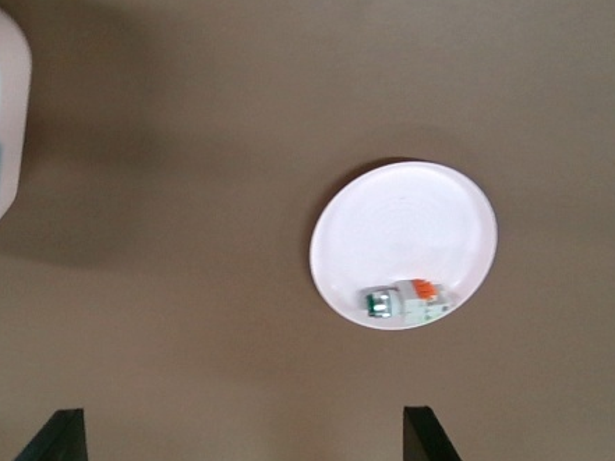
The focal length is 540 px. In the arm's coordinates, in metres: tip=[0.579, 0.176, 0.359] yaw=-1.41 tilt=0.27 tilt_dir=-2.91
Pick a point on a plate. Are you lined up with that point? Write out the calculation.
Plate: pixel (412, 219)
Where the gripper would land: (256, 136)
Error right in the image ≈ 0.152 m
Error up in the image ≈ -0.085 m
Image right, in the arm's axes = (cos(yaw), sin(yaw)) = (cos(-1.41), sin(-1.41)) = (0.160, -0.987)
Image up, in the arm's axes = (-sin(yaw), cos(yaw)) = (0.987, 0.160)
Move = error right * image right + error up * image up = 0.152 * (0.160, -0.987) + (-0.085) * (0.987, 0.160) = (-0.060, -0.164) m
Target = tip + move = (0.579, 0.176) + (-0.060, -0.164) = (0.519, 0.012) m
Distance to move = sqrt((-0.060)^2 + (-0.164)^2) = 0.175 m
Lined up (within 0.02 m)? 0.175 >= 0.02, so no
